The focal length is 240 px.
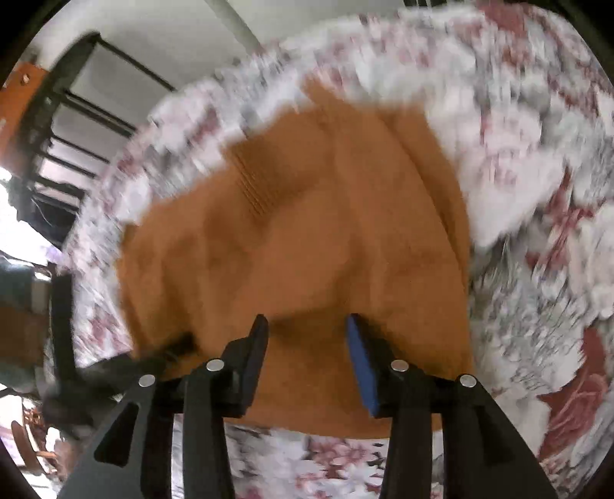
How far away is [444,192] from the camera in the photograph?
3.78 inches

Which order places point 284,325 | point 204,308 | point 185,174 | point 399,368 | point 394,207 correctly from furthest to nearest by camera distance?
point 185,174 → point 204,308 → point 284,325 → point 394,207 → point 399,368

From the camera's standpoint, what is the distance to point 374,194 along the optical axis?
10.6cm

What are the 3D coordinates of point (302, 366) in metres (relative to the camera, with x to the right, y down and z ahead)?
(-0.003, 0.059, 0.120)

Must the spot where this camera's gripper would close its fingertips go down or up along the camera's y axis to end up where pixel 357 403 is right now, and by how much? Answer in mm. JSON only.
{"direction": "down", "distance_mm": 39}

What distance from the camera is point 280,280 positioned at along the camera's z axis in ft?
0.422

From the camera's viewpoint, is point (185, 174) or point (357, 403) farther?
point (185, 174)

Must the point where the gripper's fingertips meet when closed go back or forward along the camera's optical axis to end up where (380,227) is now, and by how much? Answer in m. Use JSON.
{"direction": "back", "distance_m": 0.025}

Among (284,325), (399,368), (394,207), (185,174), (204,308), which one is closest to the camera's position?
(399,368)

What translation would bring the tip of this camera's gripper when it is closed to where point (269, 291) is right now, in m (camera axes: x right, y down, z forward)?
(-0.024, -0.018, 0.002)

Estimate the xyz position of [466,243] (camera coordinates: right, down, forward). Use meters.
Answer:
(0.074, -0.007, 0.093)

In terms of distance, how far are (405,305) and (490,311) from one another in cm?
5.1

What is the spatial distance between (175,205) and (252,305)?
0.113 metres

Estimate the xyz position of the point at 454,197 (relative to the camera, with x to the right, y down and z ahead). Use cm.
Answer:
(7.0, -3.0, 9.5)

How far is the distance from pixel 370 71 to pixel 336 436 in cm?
22.2

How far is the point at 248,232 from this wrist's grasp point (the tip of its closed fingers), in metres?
0.066

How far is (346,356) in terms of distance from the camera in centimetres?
11.3

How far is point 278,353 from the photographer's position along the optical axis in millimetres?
126

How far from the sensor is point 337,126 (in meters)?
0.118

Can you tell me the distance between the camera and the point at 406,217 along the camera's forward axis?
0.099 metres

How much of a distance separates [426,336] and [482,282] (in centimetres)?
4.5

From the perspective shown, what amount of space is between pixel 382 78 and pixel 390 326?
0.143 metres

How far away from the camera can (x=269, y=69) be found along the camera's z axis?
0.175 meters

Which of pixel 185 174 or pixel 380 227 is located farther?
pixel 185 174

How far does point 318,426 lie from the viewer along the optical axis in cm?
11.0

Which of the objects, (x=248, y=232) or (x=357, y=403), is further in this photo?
(x=248, y=232)

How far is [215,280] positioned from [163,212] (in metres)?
0.094
